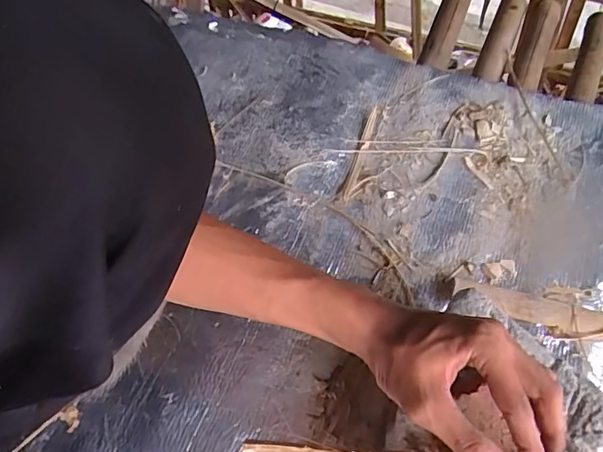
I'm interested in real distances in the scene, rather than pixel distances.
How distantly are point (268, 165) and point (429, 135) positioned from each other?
0.20 metres

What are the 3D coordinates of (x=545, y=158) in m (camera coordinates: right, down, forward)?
(0.295, -0.082, 0.574)

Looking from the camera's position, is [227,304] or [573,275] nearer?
[227,304]

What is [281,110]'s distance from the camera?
633 millimetres

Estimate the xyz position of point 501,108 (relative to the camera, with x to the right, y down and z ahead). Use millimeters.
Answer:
(256, -151, 611)

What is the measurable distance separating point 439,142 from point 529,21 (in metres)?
0.26

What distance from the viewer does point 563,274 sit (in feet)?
1.62

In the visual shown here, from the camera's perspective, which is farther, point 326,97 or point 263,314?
point 326,97

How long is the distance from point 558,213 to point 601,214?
0.145 feet

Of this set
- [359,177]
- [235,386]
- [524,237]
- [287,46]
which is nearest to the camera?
[235,386]

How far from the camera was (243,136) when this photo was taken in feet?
2.05

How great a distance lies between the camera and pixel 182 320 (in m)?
0.51

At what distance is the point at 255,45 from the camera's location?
0.71 m

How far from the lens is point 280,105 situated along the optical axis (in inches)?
25.11

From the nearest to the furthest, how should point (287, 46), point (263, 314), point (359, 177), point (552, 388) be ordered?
1. point (552, 388)
2. point (263, 314)
3. point (359, 177)
4. point (287, 46)

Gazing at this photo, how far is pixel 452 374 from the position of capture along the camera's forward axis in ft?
1.00

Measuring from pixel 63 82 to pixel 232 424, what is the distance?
368mm

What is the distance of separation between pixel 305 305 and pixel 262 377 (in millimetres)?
165

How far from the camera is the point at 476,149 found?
0.58 metres

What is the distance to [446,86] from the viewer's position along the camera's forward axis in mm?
626

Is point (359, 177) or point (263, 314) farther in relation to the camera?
point (359, 177)

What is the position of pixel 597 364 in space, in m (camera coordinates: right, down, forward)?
(0.285, 0.133, 0.455)

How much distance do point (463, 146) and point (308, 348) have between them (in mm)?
307
